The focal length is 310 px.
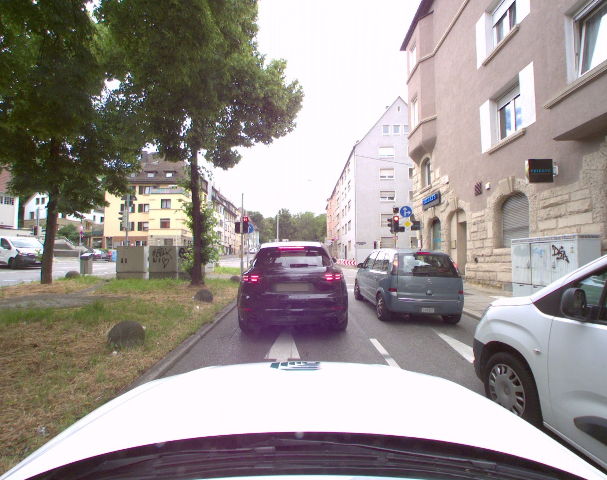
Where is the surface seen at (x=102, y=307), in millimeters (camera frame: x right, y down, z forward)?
(-3908, 1292, 5783)

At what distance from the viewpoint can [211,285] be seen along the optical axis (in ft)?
35.1

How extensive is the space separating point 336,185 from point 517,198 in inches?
1794

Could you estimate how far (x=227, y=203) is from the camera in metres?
77.8

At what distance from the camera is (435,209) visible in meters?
15.5

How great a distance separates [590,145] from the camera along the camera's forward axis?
7.41 meters

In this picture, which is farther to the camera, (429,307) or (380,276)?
(380,276)

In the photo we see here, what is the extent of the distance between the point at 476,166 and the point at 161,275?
13.1m

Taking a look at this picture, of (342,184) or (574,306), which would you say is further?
(342,184)

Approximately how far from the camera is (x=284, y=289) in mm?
5001

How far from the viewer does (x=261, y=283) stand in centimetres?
501

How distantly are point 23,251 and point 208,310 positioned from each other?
18.5m

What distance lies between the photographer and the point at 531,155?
921cm

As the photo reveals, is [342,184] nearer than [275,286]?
No

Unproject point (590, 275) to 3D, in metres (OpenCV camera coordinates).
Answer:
(1.93, 0.24, 2.14)

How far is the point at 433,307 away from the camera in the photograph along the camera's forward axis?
6227mm

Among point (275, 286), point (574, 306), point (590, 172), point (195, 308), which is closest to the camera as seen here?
point (574, 306)

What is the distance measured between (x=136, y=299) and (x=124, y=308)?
4.72 feet

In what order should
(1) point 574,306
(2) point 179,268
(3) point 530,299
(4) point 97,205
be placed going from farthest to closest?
(2) point 179,268
(4) point 97,205
(3) point 530,299
(1) point 574,306

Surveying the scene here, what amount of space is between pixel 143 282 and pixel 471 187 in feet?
41.8

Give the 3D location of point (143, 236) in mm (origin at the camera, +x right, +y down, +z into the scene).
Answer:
(-26333, -464, 49272)

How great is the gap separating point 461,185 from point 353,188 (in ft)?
86.3

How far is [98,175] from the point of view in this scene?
9612mm
